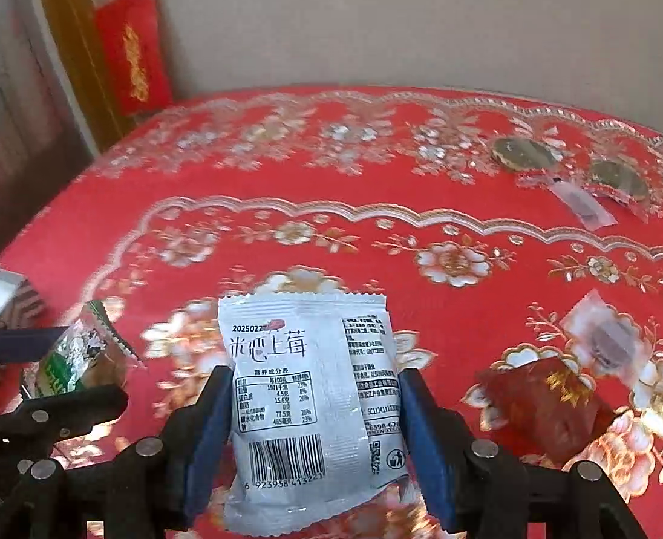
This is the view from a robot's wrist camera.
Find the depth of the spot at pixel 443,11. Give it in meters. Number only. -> 0.407
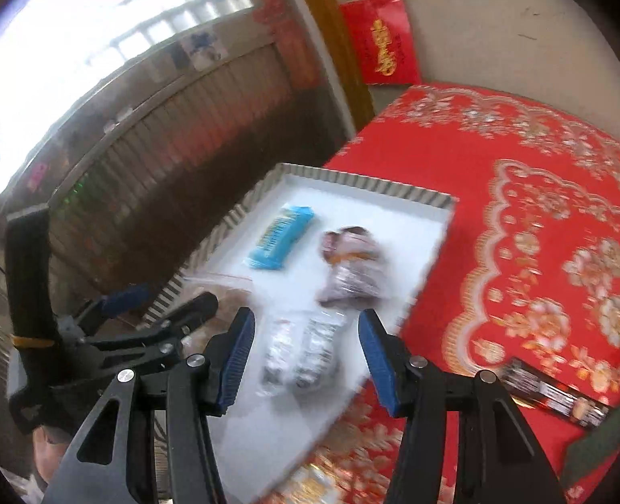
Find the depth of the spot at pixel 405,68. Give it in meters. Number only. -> 0.451
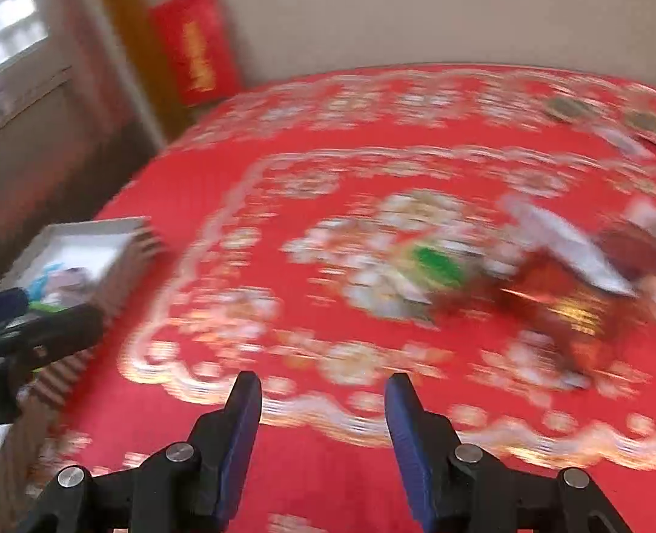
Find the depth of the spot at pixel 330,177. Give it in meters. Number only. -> 0.341
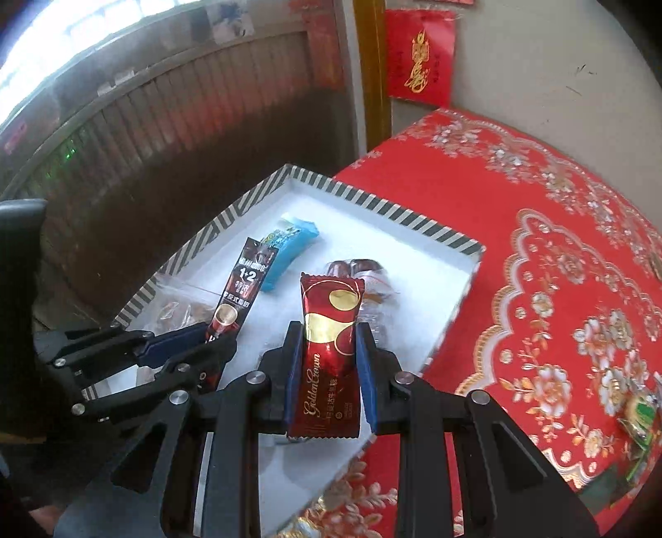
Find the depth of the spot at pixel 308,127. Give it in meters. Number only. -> 0.500
